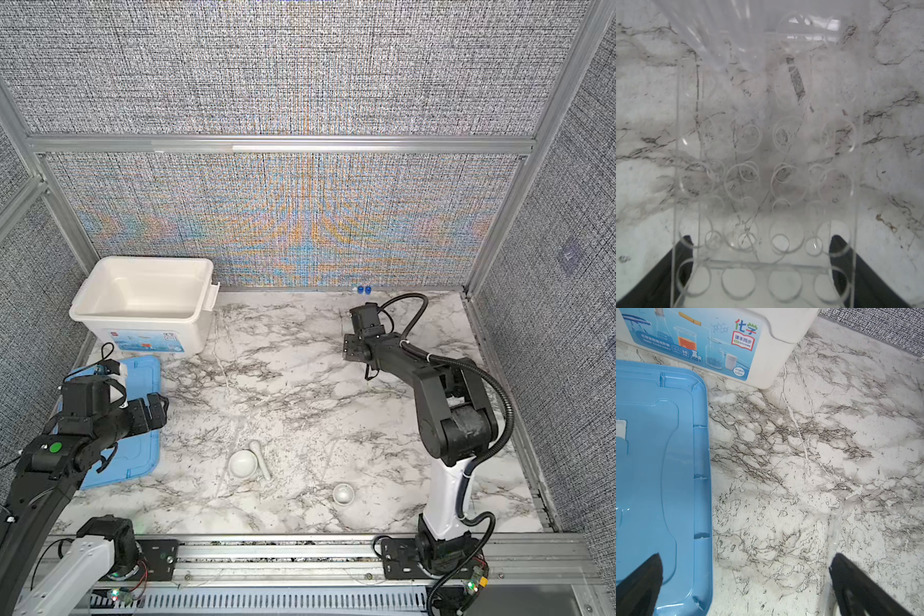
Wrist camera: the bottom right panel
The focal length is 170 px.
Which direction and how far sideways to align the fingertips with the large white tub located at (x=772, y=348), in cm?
3.9 cm right
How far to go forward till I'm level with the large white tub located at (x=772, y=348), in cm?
21.1 cm
